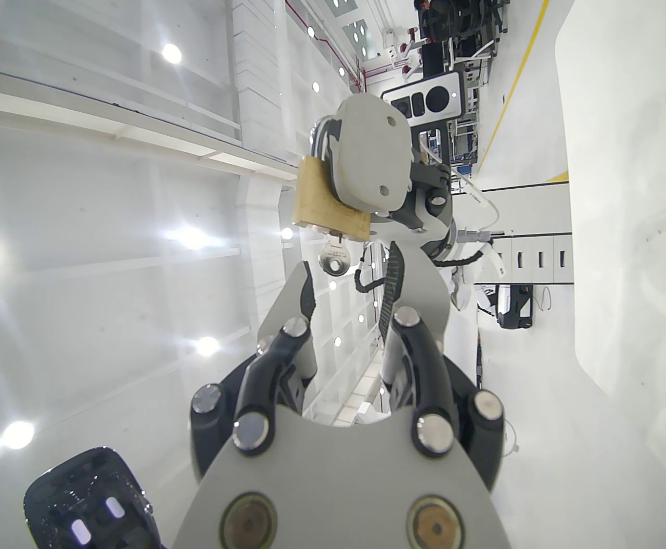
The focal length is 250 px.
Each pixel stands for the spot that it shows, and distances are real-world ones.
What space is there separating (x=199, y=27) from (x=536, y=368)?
6.810 m

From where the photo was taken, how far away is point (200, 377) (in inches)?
144.19

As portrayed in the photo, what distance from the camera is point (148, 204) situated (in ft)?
10.425

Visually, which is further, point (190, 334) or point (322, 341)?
point (322, 341)

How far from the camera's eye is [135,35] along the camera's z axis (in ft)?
9.828

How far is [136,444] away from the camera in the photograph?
2.865 metres

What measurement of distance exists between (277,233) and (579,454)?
450.7cm

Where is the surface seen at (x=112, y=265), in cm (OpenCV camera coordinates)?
(-272.3, 9.6, 283.8)

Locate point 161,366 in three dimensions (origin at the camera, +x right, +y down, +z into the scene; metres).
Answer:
(-2.418, 1.491, 3.241)

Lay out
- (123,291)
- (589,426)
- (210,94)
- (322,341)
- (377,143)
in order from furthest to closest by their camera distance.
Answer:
(322,341) → (210,94) → (123,291) → (589,426) → (377,143)

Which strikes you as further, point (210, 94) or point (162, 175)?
point (210, 94)

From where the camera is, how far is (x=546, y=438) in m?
2.268

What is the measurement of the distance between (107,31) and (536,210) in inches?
203.38

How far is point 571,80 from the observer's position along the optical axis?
38.0cm

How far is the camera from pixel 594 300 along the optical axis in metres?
0.380

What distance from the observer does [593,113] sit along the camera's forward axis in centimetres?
33.7

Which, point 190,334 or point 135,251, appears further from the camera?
point 190,334

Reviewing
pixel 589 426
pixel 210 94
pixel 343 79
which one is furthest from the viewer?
pixel 343 79

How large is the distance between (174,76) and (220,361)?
176.00 inches

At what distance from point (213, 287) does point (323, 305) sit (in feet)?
8.019

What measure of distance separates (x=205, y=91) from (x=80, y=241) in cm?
295.4

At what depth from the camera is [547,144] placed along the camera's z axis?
7.122 feet

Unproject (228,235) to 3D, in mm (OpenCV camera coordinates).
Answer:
(-1782, -390, 4074)
